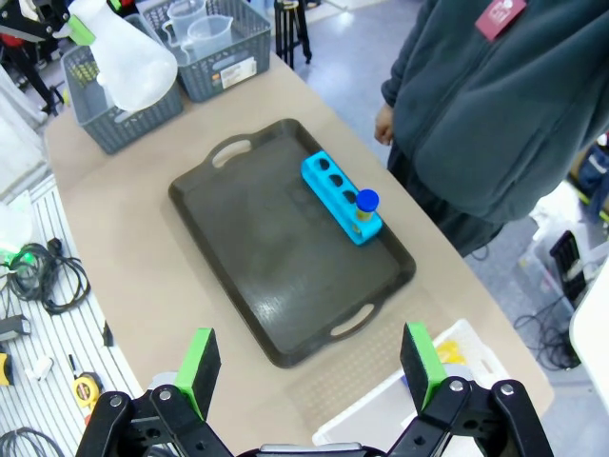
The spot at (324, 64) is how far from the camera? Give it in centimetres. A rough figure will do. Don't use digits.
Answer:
one hundred ninety-six centimetres
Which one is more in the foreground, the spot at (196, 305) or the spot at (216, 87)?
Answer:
the spot at (196, 305)
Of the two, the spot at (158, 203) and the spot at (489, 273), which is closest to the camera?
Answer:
the spot at (158, 203)
